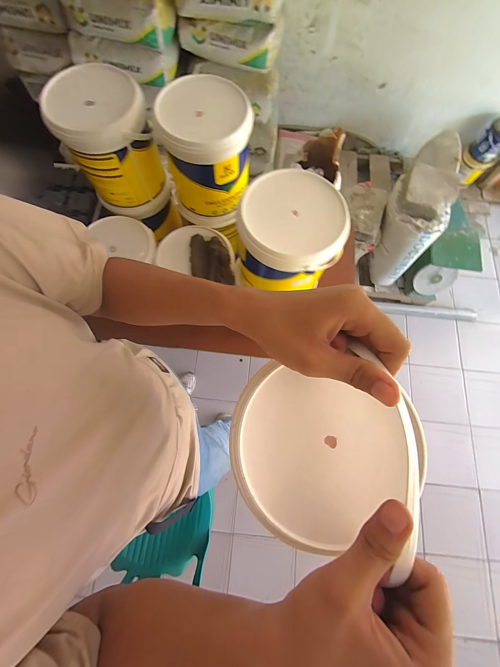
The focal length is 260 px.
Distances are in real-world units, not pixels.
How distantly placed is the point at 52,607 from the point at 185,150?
599 millimetres

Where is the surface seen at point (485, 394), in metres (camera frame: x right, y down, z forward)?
(1.282, 0.333, 1.433)

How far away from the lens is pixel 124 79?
0.491 meters

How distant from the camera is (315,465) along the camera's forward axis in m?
0.250

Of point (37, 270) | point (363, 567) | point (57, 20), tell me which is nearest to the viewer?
point (363, 567)

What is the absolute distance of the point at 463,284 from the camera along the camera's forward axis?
1576 millimetres

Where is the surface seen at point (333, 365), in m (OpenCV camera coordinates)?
(0.059, 0.022, 0.184)

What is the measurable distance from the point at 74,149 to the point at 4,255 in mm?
419

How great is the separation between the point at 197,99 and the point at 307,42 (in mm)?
1365

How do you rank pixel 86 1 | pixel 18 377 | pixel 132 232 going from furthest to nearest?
pixel 86 1 → pixel 132 232 → pixel 18 377

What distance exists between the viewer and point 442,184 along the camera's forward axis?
1.072 meters

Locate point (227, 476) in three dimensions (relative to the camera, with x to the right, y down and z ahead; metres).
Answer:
(-0.109, 0.696, 1.276)

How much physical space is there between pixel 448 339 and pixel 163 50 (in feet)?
6.012

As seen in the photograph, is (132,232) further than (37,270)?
Yes

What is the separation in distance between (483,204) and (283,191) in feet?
6.919

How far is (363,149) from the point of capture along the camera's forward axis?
5.631ft

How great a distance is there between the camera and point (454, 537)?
4.057 ft

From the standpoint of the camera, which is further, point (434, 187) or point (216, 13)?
point (434, 187)

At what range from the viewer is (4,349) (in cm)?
19.1

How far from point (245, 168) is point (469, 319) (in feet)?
5.299

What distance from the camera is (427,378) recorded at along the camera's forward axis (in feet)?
4.812

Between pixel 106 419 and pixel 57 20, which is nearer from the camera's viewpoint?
pixel 106 419

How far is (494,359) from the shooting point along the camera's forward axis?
4.847 feet
